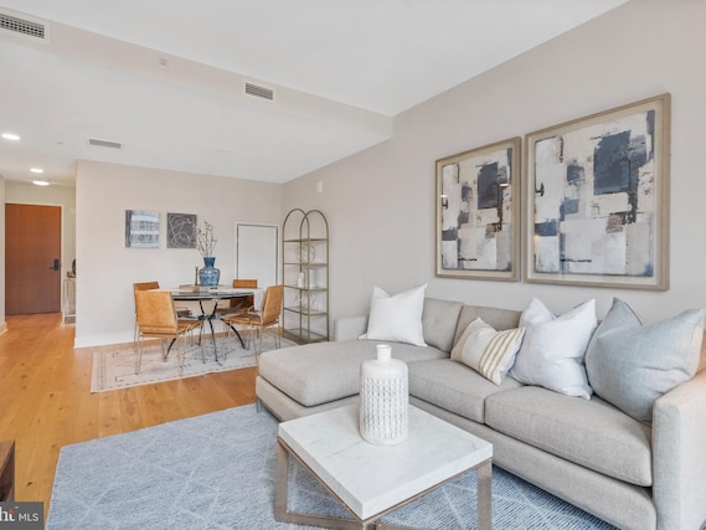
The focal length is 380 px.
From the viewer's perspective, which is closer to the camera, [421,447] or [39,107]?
[421,447]

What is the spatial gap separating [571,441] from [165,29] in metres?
3.26

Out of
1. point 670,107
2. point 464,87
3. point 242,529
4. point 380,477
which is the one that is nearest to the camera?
point 380,477

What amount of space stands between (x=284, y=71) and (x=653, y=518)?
11.1 ft

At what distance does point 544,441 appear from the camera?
1716 mm

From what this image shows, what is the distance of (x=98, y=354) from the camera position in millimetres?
4594

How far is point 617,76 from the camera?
2.26 meters

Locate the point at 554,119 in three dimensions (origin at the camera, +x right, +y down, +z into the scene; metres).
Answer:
(1.38, -1.00, 2.57)

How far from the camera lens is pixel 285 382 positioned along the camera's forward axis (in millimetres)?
2471

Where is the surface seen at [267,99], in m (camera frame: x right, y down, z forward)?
(-0.71, -1.38, 3.14)

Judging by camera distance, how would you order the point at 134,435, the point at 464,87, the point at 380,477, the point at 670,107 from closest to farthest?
the point at 380,477 → the point at 670,107 → the point at 134,435 → the point at 464,87

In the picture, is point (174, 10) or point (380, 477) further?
point (174, 10)

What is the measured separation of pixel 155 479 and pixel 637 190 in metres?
3.11

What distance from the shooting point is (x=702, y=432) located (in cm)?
147

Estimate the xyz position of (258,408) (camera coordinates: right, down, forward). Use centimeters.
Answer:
(-72, 110, 287)

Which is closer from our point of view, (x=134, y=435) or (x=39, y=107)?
(x=134, y=435)

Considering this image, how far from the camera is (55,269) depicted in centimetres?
781

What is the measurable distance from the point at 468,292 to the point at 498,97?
1.57m

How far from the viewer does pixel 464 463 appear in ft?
4.65

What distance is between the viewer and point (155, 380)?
3.66 metres

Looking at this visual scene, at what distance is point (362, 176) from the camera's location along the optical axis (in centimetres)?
448

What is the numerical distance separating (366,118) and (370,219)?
1101 millimetres

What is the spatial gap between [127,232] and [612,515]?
19.0 ft
